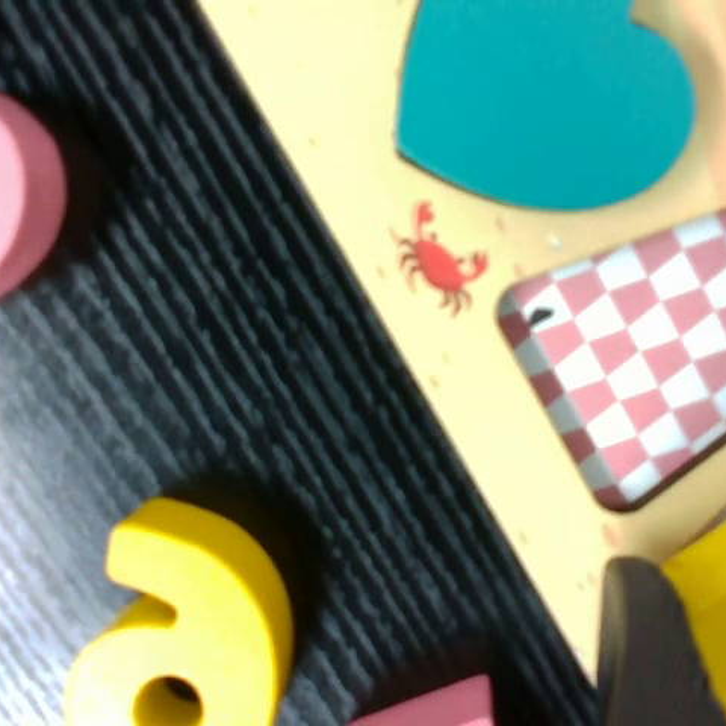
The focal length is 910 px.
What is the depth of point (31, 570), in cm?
13.1
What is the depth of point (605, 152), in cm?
10.8
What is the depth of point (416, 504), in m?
0.128
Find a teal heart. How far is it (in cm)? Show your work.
Pixel: (545, 94)
Endpoints: (401, 105), (693, 105)
Size in the image = 693 - 401 = 292 px
True size: about 3.4 cm
Distance from the camera = focal length * true size / size in the image = 910 * 3.4 / 292 = 10.6 cm
